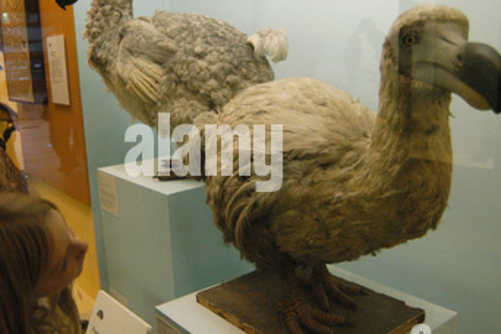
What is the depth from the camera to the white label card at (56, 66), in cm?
217.8
